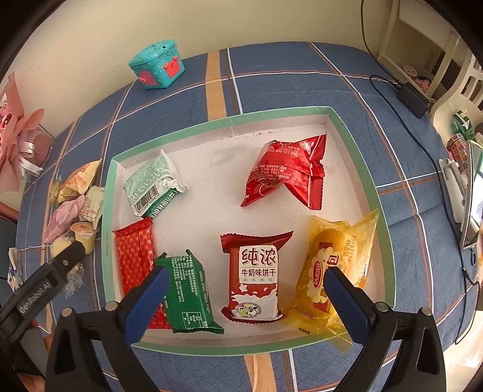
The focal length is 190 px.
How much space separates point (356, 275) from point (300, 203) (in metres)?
0.09

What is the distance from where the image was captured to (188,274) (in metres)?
0.15

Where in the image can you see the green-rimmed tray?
(235, 119)

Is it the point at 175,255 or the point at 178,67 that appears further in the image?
the point at 178,67

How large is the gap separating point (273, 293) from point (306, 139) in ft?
0.42

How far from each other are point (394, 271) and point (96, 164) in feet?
1.33

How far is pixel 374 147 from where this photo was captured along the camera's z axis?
0.622ft

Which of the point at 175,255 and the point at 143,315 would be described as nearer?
the point at 143,315

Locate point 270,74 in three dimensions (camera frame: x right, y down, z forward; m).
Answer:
(0.043, -0.228, 0.242)

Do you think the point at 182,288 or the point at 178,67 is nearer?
the point at 182,288

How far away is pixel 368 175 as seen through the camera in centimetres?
15.1

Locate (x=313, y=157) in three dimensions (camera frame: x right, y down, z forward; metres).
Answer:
(0.056, -0.045, 0.138)

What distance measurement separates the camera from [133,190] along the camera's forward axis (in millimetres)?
179

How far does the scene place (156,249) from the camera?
0.18 m

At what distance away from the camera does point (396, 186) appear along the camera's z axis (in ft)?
0.56

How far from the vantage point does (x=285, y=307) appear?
0.15 m

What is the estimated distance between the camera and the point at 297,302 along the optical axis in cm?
13.0

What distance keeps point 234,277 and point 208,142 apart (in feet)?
0.52
